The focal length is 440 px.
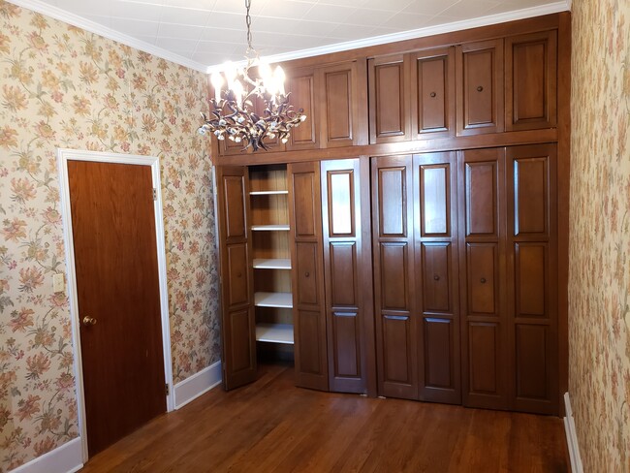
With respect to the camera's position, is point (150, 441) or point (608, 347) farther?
point (150, 441)

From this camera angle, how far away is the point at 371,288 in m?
3.75

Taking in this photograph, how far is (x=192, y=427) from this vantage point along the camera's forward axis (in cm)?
343

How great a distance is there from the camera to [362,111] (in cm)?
366

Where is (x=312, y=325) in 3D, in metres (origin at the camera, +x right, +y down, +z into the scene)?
(-0.02, 0.80, 3.99)

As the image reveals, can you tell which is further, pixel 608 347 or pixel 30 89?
pixel 30 89

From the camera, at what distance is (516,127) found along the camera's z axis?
324 cm

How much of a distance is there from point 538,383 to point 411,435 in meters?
1.04

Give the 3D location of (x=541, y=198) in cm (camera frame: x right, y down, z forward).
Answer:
(164, -28, 321)

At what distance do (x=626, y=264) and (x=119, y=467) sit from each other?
10.2 ft

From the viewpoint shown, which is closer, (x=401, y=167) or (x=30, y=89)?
(x=30, y=89)

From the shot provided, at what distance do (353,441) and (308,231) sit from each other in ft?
5.63

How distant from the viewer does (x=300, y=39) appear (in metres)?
3.53

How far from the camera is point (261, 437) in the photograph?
324 centimetres

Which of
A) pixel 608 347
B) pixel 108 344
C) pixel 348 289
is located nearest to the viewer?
pixel 608 347

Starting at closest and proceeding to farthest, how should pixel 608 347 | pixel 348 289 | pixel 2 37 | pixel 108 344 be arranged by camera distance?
pixel 608 347 → pixel 2 37 → pixel 108 344 → pixel 348 289

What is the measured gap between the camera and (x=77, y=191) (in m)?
2.96

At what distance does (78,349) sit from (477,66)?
137 inches

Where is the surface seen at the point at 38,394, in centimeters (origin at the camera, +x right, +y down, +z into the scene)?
(-170, 97, 272)

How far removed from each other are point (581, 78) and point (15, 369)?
11.8 ft

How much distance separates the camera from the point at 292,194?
3.95 meters

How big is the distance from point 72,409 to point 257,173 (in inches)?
106

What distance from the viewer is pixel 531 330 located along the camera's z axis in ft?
10.8
